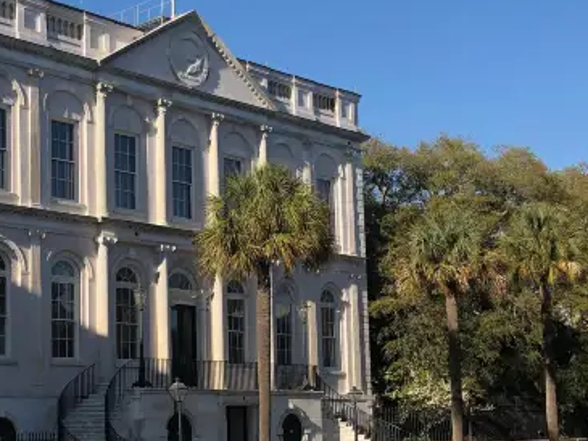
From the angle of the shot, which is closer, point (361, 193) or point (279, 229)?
point (279, 229)

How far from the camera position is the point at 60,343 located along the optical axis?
3784cm

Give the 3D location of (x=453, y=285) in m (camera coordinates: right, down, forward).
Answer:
(5.37, 2.25, 42.02)

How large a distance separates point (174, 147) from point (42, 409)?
38.0ft

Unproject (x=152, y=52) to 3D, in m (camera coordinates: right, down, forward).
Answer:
(-5.01, -5.95, 42.54)

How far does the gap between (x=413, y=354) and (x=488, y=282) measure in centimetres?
817

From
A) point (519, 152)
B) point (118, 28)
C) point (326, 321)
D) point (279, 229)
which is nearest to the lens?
point (279, 229)

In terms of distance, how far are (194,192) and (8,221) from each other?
30.1 ft

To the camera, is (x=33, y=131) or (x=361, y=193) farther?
(x=361, y=193)

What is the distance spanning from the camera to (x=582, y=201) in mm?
61892

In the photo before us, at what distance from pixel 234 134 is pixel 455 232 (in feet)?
30.3

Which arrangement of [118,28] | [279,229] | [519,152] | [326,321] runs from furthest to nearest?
[519,152]
[326,321]
[118,28]
[279,229]

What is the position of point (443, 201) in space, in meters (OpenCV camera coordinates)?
(6.79, -0.82, 56.82)

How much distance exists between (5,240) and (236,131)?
40.6ft

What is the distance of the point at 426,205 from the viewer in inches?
2290

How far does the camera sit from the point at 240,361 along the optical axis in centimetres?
4430

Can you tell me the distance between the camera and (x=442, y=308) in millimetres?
51235

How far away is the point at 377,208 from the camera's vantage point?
5757cm

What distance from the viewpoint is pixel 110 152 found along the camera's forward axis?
40.5m

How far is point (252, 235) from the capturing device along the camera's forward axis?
115 feet

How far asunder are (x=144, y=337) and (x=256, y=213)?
25.8 ft

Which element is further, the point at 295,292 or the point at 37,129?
the point at 295,292

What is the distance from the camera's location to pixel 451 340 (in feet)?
135
